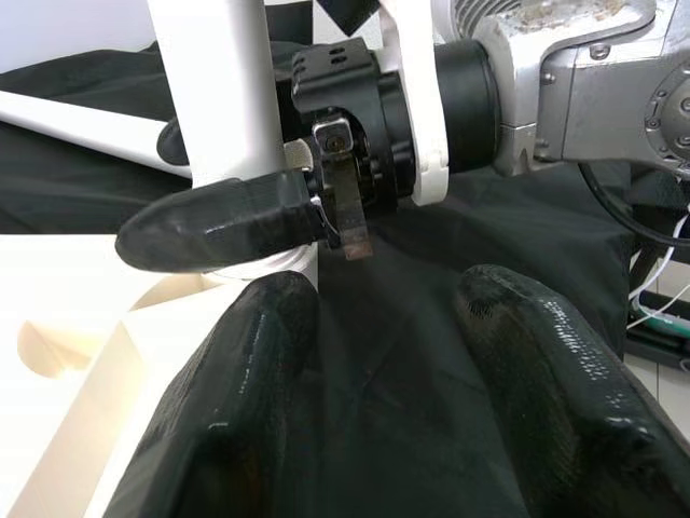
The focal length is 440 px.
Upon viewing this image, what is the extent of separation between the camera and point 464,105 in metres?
0.135

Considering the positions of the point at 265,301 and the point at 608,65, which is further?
the point at 608,65

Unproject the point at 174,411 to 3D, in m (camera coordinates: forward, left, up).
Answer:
(0.060, 0.024, -0.021)

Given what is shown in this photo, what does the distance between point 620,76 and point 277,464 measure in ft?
0.462

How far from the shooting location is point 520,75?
0.437 ft

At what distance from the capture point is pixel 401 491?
174 millimetres

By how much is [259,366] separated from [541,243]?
272mm

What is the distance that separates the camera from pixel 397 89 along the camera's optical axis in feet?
0.421

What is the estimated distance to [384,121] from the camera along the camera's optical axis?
12.8 cm

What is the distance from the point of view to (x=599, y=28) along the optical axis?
0.424ft

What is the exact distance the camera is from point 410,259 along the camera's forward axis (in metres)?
0.280

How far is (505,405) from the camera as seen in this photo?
0.253ft

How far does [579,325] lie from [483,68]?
0.096 metres

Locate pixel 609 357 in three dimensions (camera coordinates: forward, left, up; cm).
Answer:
(6.4, -3.7, -1.4)

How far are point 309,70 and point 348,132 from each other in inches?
1.02

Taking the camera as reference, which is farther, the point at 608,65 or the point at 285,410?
the point at 608,65

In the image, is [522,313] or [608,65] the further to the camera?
[608,65]

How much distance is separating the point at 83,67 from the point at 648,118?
22.92 inches

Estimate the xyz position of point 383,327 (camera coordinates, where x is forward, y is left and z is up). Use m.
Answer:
(0.237, -0.016, -0.037)

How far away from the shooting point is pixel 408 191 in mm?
143

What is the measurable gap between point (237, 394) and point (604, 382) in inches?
1.96
